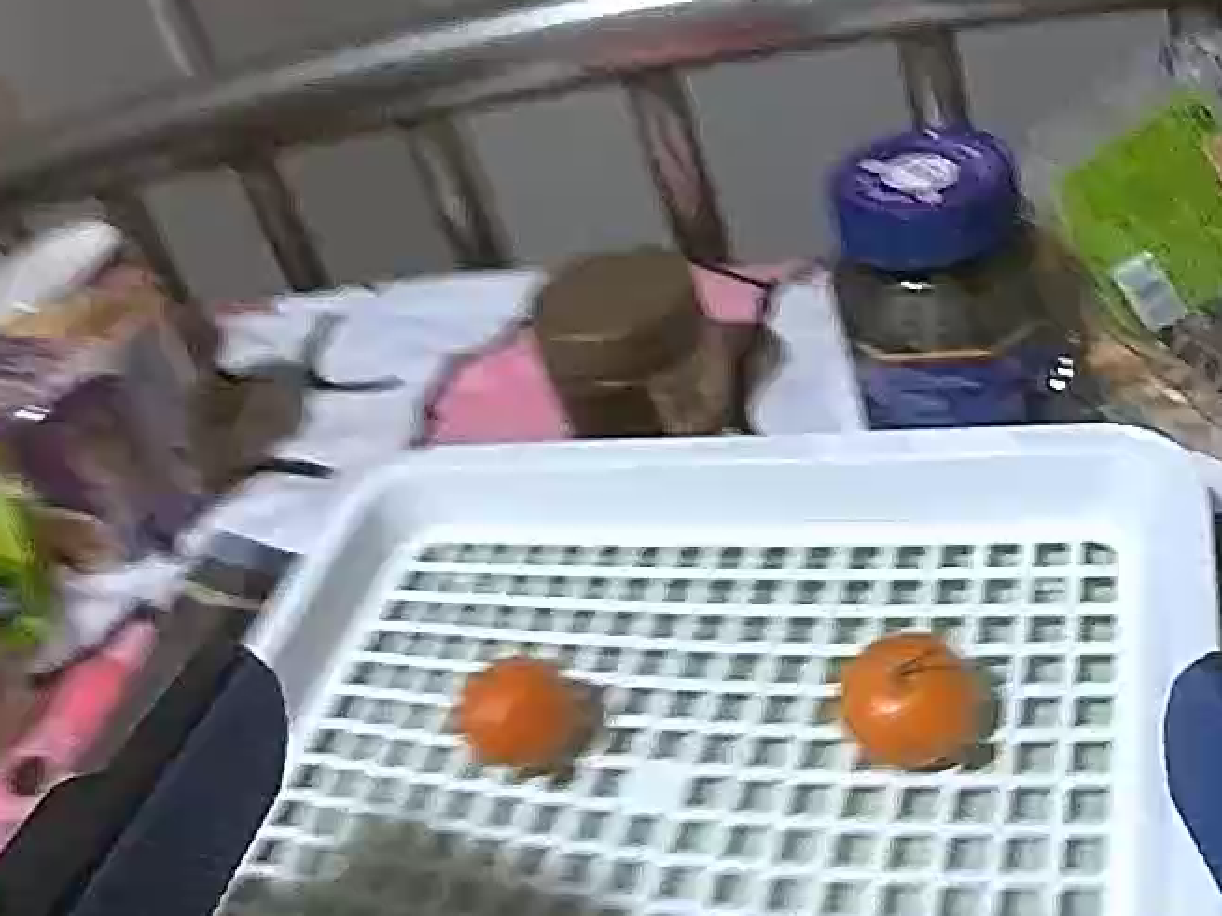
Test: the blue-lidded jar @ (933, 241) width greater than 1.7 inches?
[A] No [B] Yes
B
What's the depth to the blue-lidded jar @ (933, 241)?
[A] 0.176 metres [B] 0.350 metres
B
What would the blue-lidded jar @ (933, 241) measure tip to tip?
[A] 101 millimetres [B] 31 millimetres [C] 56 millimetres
A
